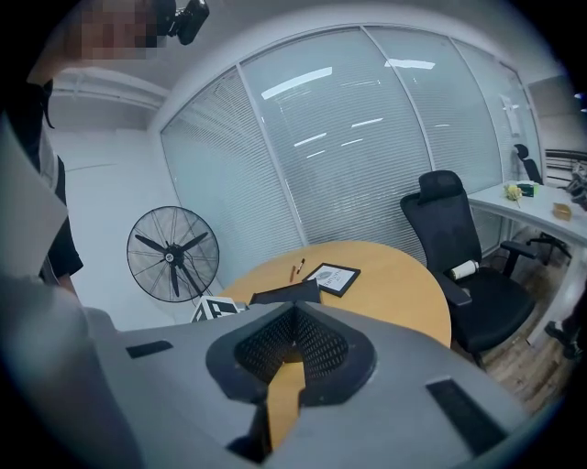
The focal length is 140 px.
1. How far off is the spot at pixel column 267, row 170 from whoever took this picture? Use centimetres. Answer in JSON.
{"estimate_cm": 93.4}
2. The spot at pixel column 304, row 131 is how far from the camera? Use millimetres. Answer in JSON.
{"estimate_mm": 806}
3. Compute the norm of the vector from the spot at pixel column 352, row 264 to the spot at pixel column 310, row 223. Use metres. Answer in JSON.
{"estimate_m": 0.489}
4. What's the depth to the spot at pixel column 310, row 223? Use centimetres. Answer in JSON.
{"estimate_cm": 100.5}
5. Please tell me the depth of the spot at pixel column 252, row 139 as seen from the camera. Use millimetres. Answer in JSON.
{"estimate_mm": 876}
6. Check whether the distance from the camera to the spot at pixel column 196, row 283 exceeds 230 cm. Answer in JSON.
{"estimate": false}
